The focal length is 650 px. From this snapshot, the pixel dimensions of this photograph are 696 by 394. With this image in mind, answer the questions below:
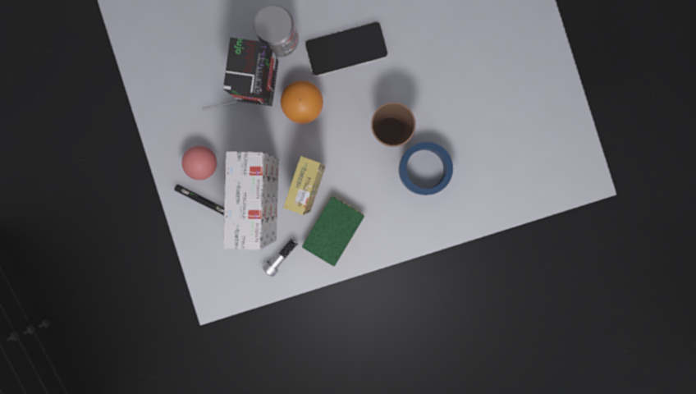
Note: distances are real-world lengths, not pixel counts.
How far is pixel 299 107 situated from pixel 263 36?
0.463 feet

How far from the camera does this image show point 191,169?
4.003 feet

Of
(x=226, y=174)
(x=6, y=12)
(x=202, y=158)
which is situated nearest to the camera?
(x=226, y=174)

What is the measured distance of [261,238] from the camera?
3.535 feet

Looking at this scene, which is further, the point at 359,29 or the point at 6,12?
the point at 6,12

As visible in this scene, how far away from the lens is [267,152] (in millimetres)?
1281

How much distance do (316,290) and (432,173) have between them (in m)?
0.908

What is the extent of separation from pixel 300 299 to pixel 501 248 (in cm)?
65.8

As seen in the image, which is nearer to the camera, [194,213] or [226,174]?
[226,174]

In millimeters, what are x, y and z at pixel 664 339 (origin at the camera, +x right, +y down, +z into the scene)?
(1002, 451, 2056)

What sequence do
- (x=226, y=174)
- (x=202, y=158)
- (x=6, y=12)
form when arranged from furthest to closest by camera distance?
(x=6, y=12), (x=202, y=158), (x=226, y=174)

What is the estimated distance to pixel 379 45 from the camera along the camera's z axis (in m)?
1.268

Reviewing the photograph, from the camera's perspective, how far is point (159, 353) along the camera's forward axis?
2.082 meters

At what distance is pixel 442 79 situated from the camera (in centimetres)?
127.4

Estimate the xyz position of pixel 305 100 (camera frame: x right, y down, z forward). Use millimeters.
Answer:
(-78, -179, 1204)

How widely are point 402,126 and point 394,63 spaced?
12.6cm

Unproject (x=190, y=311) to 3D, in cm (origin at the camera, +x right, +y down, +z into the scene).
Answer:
(-50.4, 36.7, 207.9)

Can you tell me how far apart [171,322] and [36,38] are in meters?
1.007

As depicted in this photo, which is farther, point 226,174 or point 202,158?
point 202,158

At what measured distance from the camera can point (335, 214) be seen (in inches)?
48.93

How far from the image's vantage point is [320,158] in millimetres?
1279

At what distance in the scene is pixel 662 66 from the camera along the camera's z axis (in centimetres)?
205.0

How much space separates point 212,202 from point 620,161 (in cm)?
137.6
